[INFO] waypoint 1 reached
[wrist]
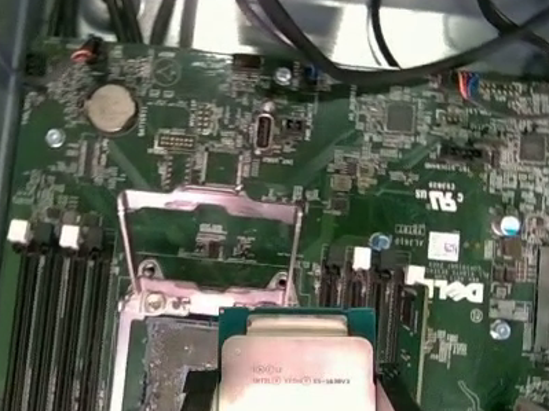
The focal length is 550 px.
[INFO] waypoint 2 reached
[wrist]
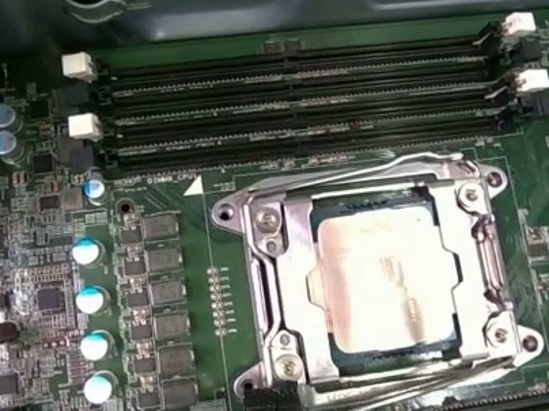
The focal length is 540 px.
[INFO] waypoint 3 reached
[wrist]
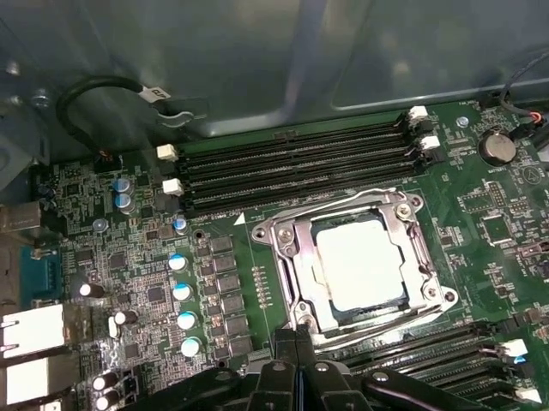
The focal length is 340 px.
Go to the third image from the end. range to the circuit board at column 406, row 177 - 23.4 cm
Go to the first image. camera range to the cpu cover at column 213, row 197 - 23.1 cm
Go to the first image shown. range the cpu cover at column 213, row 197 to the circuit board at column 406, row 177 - 8.2 cm
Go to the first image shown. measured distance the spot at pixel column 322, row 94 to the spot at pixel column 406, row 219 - 6.4 cm
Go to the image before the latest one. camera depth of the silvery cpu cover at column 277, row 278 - 17.2 cm
